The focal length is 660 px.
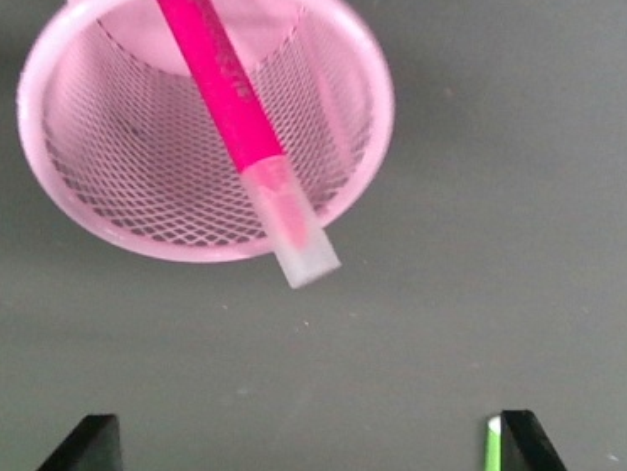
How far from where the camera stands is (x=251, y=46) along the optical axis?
0.781ft

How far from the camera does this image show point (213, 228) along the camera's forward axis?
19.4 centimetres

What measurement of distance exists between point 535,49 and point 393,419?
29.3cm

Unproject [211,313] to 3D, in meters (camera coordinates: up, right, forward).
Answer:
(-0.041, -0.053, 0.352)

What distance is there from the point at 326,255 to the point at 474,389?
12.74 inches

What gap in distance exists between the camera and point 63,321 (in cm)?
33.6

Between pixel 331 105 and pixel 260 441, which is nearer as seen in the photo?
pixel 331 105

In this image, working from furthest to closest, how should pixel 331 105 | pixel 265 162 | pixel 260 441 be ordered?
1. pixel 260 441
2. pixel 331 105
3. pixel 265 162

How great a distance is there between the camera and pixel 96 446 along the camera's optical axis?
0.464ft

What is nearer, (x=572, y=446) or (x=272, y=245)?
(x=272, y=245)

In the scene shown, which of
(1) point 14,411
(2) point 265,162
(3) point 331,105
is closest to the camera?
(2) point 265,162

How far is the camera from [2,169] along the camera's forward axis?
26.6 centimetres

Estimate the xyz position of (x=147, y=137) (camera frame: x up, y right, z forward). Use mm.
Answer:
(31, -53, 211)

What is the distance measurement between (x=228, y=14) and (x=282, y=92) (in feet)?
0.113

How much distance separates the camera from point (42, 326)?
0.335 meters

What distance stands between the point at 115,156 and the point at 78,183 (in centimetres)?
2.4

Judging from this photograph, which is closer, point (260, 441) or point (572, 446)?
point (260, 441)

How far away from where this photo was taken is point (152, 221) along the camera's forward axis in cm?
18.7

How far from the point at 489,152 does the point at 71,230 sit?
0.194 m

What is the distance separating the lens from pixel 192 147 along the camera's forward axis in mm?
217

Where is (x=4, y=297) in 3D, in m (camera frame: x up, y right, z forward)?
(-0.029, -0.145, 0.317)

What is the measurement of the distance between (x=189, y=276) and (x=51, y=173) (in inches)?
6.79

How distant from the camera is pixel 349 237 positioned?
329mm
